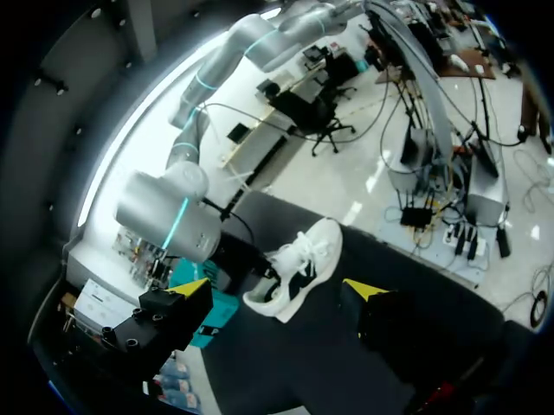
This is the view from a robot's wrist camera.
[INFO] closer to viewer the spot at pixel x=280, y=140 vs the spot at pixel x=402, y=133: the spot at pixel x=402, y=133
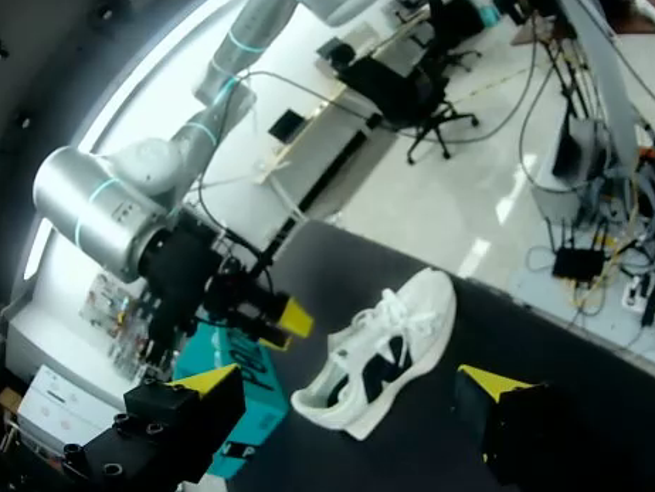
[INFO] closer to viewer the spot at pixel x=355, y=471 vs the spot at pixel x=156, y=47: the spot at pixel x=355, y=471
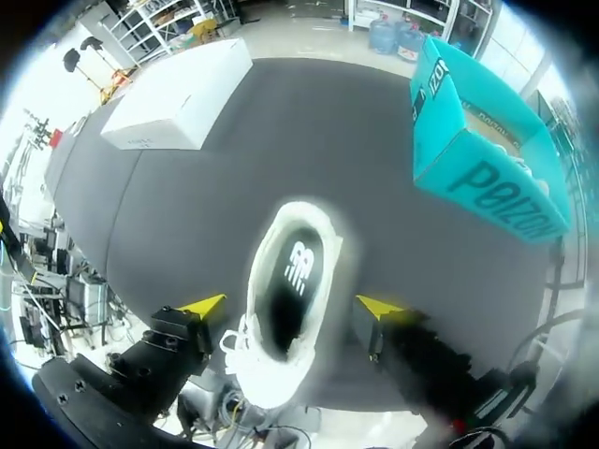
[INFO] closer to viewer the spot at pixel x=412, y=249 vs the spot at pixel x=390, y=131: the spot at pixel x=412, y=249
